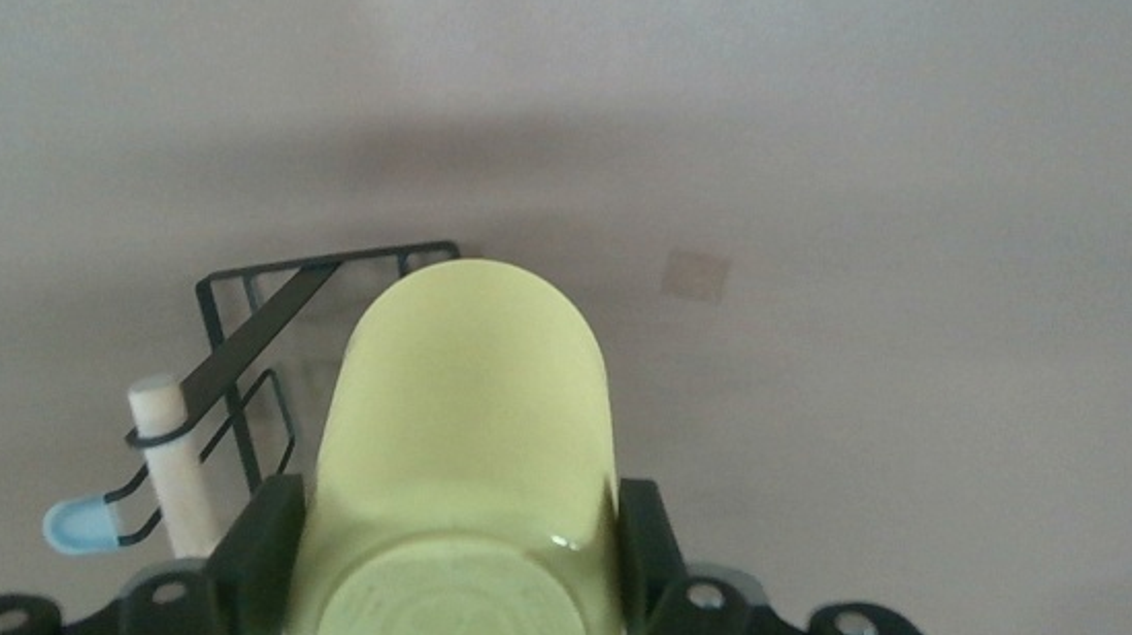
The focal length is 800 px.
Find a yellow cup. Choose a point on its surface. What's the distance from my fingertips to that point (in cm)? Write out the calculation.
Where the fingertips would meet: at (466, 516), depth ≈ 16.4 cm
Yellow cup: at (456, 594), depth ≈ 12.4 cm
Ahead = object depth − fingertip depth = 12.4 − 16.4 = -4.0 cm
Right of the fingertips ≈ 0.1 cm
Down from the fingertips ≈ -0.2 cm
Total distance = √(ahead² + right² + down²) = √((-4.0)² + 0.1² + (-0.2)²) = 4.0 cm
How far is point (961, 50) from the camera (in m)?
0.352
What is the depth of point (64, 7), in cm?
37.2
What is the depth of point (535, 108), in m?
0.370
